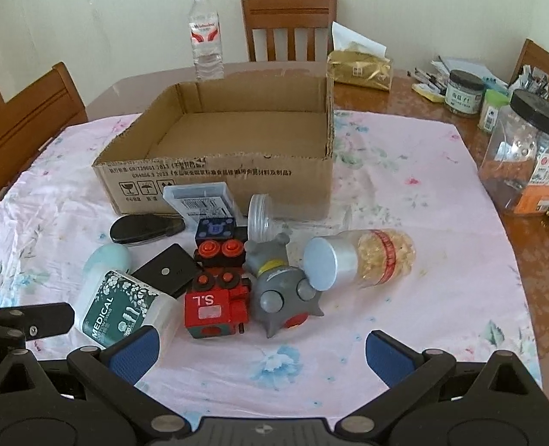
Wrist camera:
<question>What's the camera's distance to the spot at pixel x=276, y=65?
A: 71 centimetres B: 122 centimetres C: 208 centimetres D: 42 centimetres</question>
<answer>A: 71 centimetres</answer>
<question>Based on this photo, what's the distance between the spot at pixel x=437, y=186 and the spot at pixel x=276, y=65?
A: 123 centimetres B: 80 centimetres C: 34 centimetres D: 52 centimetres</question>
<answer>D: 52 centimetres</answer>
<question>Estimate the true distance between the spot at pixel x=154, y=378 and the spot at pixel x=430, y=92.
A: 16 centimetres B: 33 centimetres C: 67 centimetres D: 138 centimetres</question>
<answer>C: 67 centimetres</answer>
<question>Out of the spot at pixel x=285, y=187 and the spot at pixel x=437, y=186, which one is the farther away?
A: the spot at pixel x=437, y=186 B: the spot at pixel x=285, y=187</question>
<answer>A: the spot at pixel x=437, y=186</answer>
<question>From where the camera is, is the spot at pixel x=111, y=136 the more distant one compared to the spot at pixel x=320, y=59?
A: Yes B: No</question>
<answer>B: No</answer>
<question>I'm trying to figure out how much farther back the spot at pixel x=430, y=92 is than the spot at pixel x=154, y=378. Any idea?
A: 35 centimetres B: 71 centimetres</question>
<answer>A: 35 centimetres</answer>
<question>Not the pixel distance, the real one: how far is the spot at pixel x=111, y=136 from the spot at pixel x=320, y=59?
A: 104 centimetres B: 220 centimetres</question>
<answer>A: 104 centimetres</answer>
